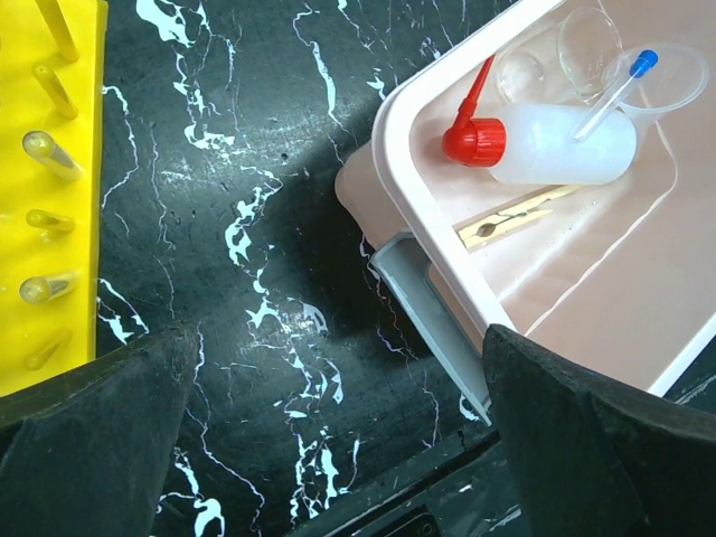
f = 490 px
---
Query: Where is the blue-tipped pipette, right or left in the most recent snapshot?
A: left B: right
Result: B
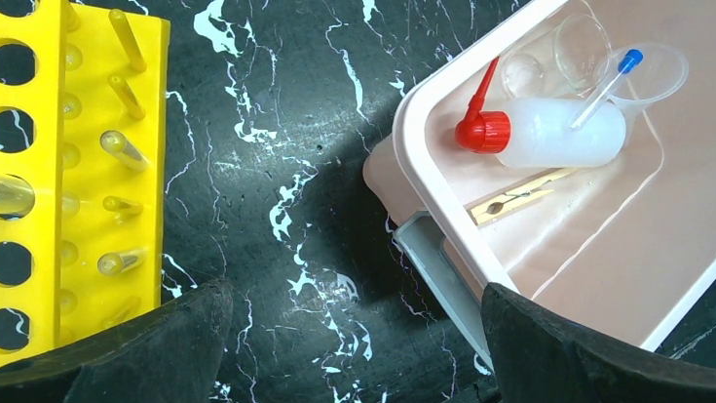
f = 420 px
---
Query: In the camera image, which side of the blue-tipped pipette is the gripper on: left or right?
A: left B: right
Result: A
